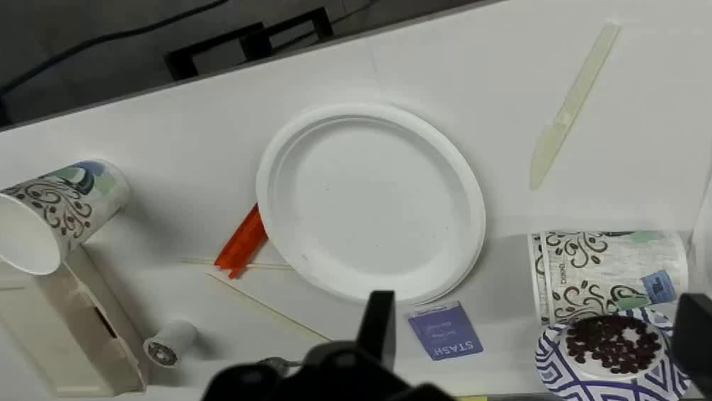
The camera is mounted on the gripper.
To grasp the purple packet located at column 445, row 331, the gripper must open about 65 millimetres.
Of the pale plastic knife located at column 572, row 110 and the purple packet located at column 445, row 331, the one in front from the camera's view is the pale plastic knife.
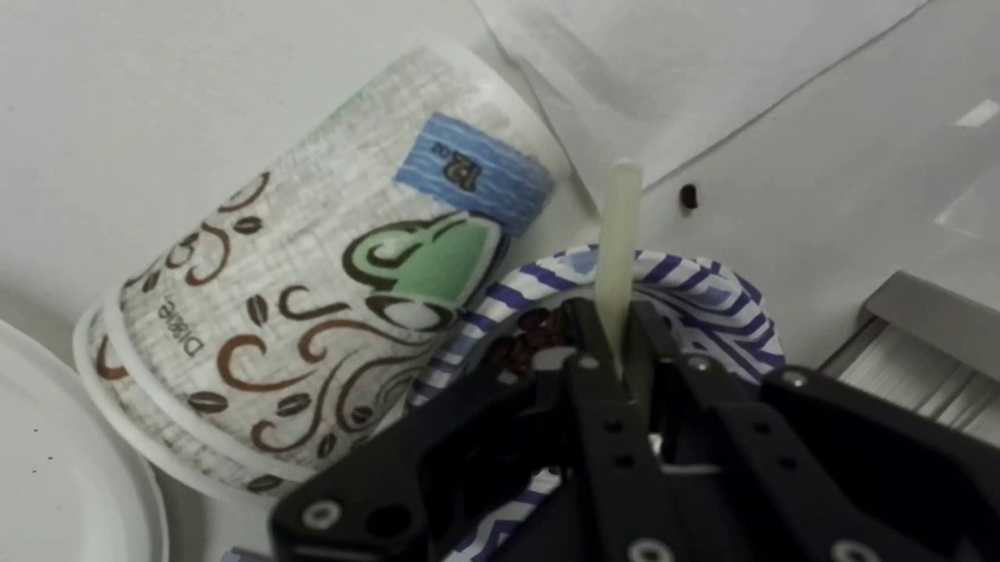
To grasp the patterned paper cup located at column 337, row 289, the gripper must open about 67 millimetres.
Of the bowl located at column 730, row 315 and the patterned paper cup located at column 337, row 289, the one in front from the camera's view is the patterned paper cup.
